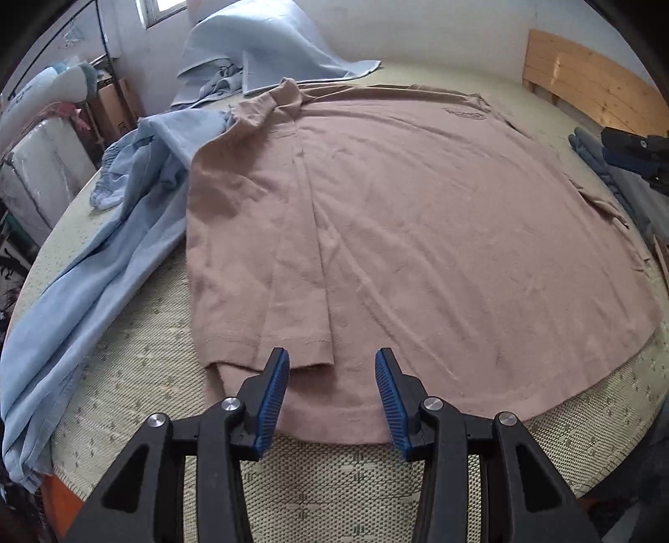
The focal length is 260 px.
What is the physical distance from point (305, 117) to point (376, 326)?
37.9 cm

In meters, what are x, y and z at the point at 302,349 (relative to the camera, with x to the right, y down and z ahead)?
(-0.015, 0.034, 0.141)

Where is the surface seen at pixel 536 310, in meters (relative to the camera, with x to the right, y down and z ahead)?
(0.152, 0.016, 0.144)

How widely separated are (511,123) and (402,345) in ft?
1.730

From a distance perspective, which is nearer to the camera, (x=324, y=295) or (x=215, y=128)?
(x=324, y=295)

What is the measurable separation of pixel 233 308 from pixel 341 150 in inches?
8.75

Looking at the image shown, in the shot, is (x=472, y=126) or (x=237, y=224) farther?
(x=472, y=126)

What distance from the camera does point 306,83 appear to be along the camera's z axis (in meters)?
0.547

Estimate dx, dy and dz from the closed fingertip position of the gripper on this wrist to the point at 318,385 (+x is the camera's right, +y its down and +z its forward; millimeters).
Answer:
(-6, 17, 1)

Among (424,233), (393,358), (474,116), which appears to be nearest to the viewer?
(393,358)

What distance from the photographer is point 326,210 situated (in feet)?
0.694

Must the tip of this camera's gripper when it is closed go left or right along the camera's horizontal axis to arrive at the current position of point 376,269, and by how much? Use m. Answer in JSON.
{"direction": "right", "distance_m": 0.033}

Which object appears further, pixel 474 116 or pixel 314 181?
pixel 474 116

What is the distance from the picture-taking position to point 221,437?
0.061 m

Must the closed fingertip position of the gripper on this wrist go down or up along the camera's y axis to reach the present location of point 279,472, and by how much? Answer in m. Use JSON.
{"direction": "down", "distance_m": 0.060}

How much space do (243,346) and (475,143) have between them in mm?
378

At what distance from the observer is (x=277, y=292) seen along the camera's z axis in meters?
0.168

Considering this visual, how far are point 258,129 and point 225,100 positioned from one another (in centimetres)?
51.0

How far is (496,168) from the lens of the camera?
0.799ft

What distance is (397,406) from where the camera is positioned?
7.9cm

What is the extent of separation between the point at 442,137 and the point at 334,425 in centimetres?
36.4

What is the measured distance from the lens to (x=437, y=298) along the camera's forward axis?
0.157 metres

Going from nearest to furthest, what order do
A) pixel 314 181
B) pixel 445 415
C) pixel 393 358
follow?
pixel 445 415
pixel 393 358
pixel 314 181

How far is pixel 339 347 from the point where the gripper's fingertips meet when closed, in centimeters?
1.4

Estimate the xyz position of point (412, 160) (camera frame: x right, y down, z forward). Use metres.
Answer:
(0.093, -0.143, 0.253)

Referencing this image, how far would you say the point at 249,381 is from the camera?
9.2 cm

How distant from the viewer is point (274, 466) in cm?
10.7
